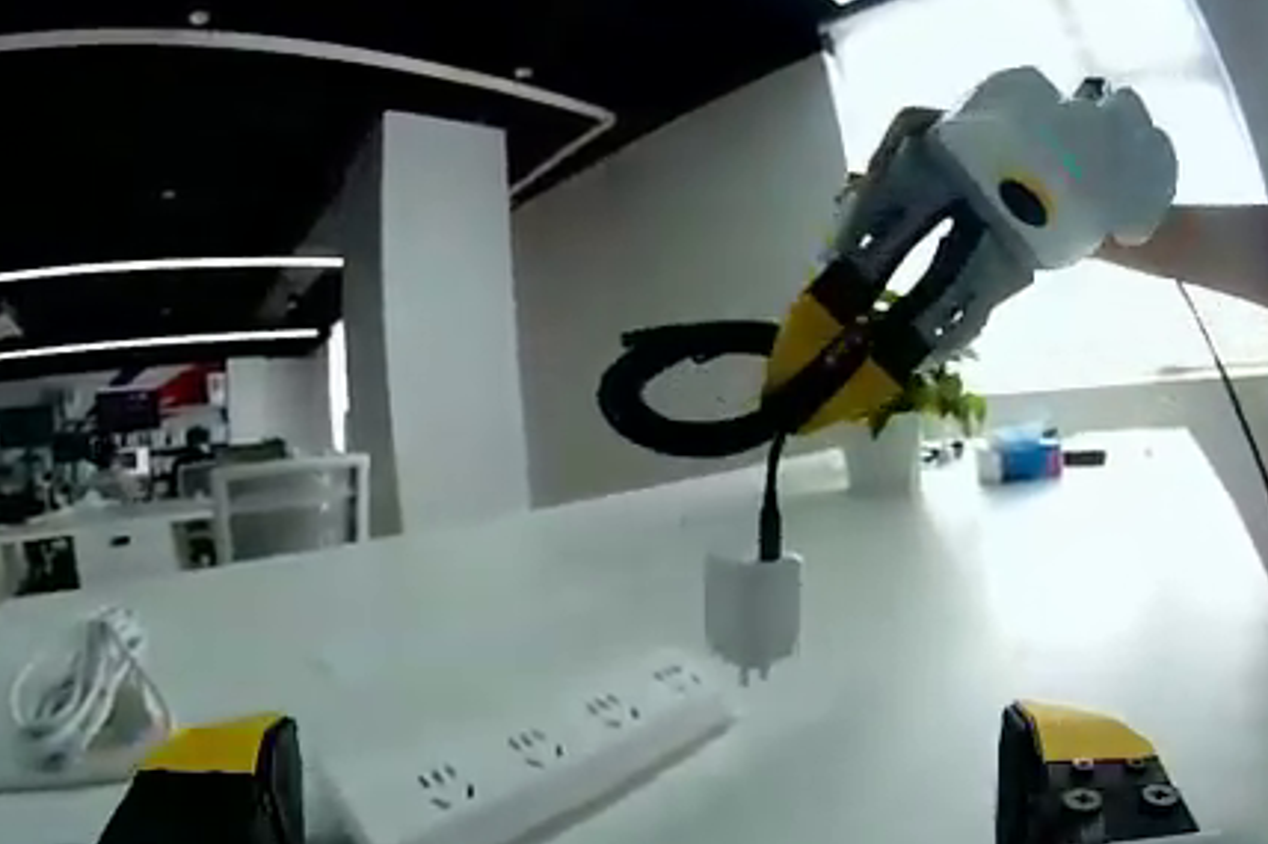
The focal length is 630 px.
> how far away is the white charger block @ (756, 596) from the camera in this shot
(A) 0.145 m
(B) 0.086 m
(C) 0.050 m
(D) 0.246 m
D
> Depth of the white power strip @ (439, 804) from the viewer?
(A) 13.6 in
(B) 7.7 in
B
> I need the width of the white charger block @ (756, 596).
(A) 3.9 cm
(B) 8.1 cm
A
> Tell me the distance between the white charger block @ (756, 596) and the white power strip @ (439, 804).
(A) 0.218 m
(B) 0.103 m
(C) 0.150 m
C
